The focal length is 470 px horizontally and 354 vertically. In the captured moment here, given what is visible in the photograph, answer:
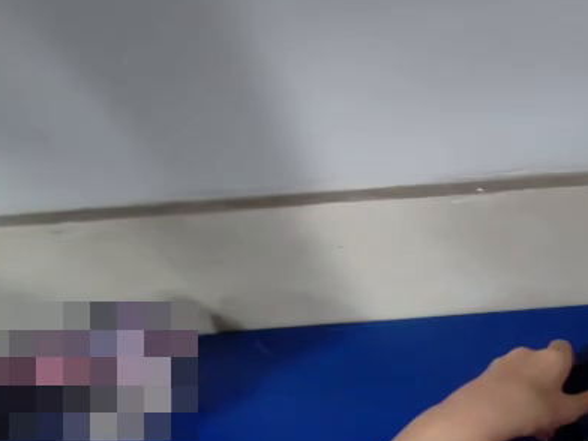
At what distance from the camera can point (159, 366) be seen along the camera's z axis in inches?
18.67

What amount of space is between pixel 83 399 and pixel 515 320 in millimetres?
361

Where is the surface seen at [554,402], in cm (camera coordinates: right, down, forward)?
(14.6, 14.8, 24.7)

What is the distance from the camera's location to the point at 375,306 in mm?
471

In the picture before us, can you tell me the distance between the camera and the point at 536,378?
252mm

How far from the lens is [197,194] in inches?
17.73

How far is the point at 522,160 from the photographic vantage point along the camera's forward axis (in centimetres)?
33.7

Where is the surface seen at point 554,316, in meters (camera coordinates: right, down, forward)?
(0.223, 0.114, 0.387)

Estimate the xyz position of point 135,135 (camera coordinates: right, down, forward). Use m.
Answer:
(-0.092, -0.072, 0.422)

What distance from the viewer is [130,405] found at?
47.2 cm

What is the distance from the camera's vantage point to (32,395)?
48.0cm

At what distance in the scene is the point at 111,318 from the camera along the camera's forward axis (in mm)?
486

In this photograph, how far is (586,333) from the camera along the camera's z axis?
1.151ft
